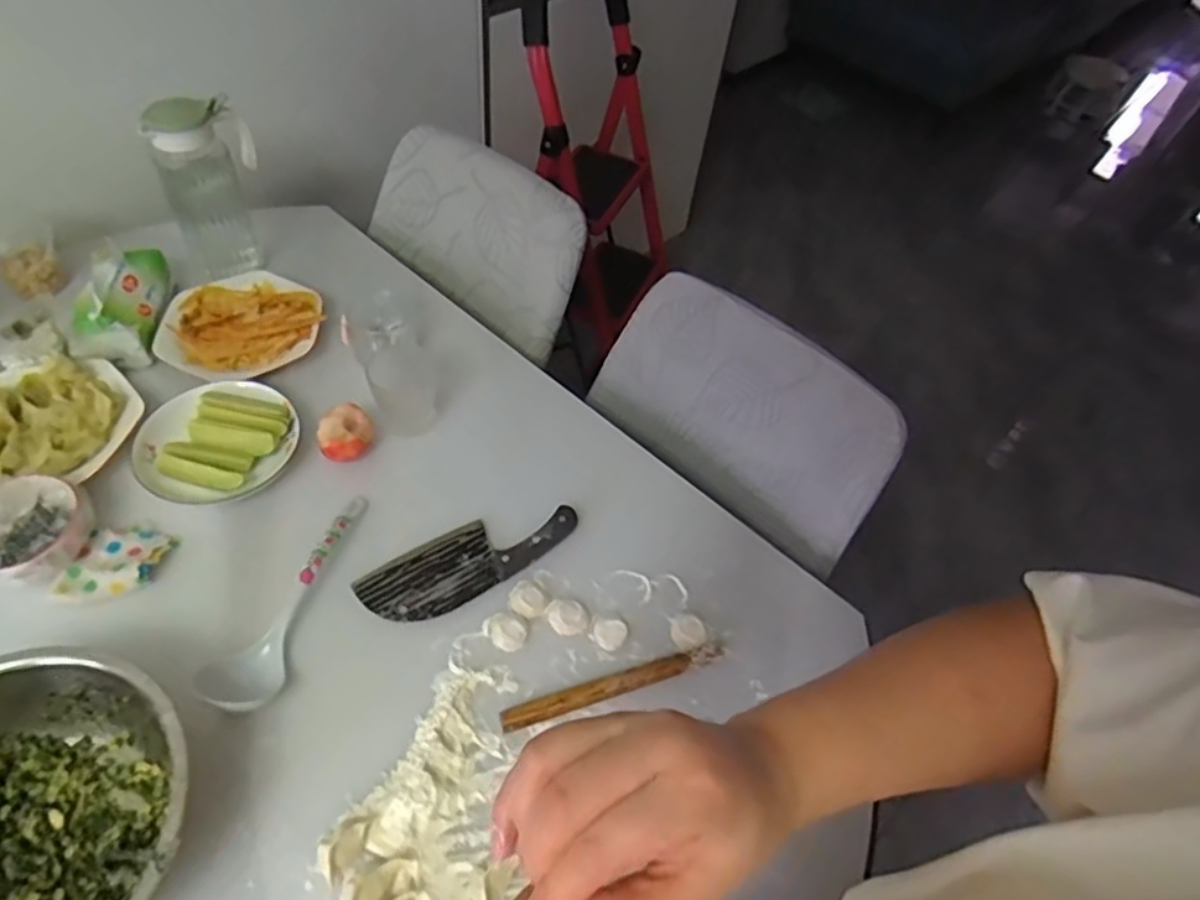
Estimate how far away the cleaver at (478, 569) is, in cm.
77.9
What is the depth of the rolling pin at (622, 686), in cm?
69.8
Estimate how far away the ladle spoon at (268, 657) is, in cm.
73.0
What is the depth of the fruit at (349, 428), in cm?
85.7
